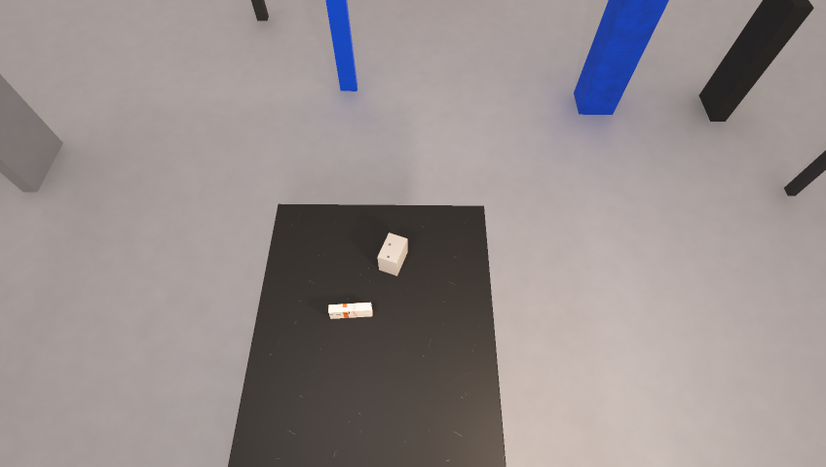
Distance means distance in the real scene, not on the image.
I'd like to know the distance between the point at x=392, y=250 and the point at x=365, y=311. 16 centimetres
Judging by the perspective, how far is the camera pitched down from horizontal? 59°
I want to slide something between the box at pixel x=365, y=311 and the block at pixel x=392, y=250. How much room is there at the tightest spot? 10 centimetres
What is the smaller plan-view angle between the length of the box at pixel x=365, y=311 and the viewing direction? 86°
